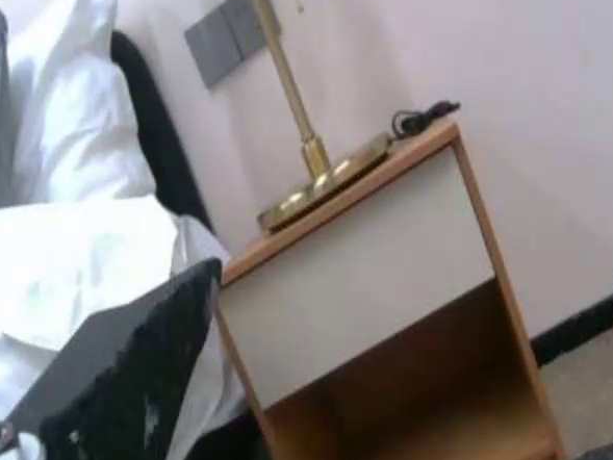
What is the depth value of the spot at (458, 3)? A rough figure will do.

Roughly 917 mm from the viewpoint.

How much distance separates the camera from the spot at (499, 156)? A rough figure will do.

It's about 934 mm away.

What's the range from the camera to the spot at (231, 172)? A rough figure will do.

Approximately 1046 mm.

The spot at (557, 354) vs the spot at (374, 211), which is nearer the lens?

The spot at (374, 211) is closer.

